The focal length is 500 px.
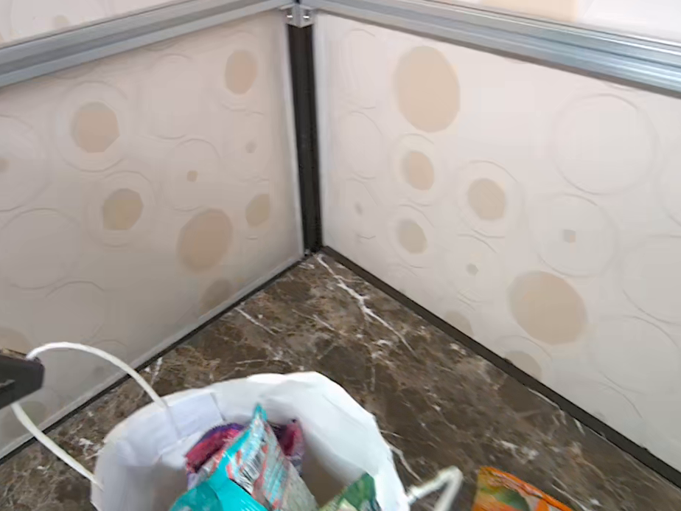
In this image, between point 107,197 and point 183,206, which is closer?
point 107,197

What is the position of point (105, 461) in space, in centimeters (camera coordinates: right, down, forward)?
(-17.0, 13.9, 34.5)

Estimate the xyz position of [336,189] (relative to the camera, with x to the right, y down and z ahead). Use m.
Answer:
(-0.009, -0.109, 0.888)

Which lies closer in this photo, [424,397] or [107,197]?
[107,197]

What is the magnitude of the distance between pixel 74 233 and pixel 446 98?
1.675ft

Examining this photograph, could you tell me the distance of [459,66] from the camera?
2.018 feet

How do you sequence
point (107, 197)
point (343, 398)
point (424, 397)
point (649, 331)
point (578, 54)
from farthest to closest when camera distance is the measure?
point (424, 397) → point (107, 197) → point (649, 331) → point (578, 54) → point (343, 398)

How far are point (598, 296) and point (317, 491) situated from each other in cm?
40.8

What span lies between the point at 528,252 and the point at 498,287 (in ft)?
0.255

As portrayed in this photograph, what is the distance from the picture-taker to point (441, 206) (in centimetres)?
73.4

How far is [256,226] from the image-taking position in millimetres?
873

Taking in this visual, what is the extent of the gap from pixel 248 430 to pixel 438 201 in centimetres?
45.8

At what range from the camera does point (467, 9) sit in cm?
55.8

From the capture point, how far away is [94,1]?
54.2 centimetres

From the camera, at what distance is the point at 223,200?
79.6cm

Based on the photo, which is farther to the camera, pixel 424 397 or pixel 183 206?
pixel 183 206

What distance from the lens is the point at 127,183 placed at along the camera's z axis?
0.659 meters

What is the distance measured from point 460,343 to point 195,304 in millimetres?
443

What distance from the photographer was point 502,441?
0.640 meters

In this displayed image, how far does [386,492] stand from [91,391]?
58.7cm

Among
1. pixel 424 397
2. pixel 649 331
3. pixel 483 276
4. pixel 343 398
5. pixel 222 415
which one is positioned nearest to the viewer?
pixel 343 398

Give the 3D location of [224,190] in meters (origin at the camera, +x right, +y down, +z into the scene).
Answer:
(-0.187, -0.097, 0.787)

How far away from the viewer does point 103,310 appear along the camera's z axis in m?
0.711
